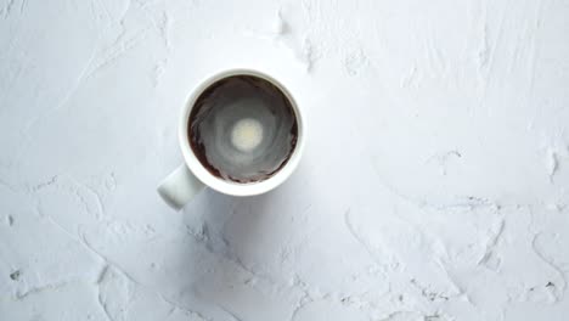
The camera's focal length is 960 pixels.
Give me the depth of the dark coffee. (Unit: m) Leave out the unit.
0.669
What's the length of the vector from the white mug at pixel (201, 175) to the dark coffee at pixel (242, 129), in m? Leave out the unit.
0.053
How far into the scene is the white mug, counting from the camera, in m? Leave out the unit.
0.635
distance camera point (537, 189)
(Unit: m) Leave out the unit.
0.692
What is the depth value of the mug handle, in m? Leave out the unit.
0.630
Checking: how far is the mug handle at pixel (180, 187) from point (39, 85), in m? Leave out the unit.
0.148
